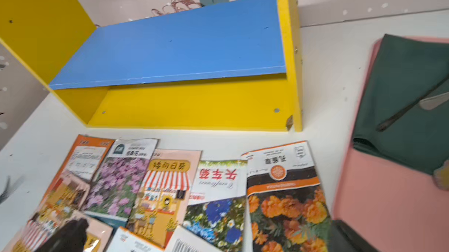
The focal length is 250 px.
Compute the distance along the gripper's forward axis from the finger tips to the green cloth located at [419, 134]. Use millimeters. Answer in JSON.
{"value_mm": 230}
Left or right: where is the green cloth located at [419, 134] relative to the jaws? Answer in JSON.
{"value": "right"}
